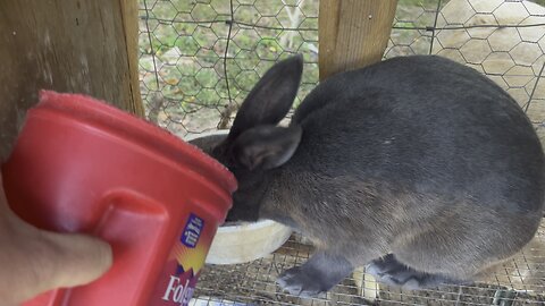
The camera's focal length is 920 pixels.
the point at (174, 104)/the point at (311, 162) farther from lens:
point at (174, 104)
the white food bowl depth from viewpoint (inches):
41.8
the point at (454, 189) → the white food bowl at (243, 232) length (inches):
10.0
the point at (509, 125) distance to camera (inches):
37.6
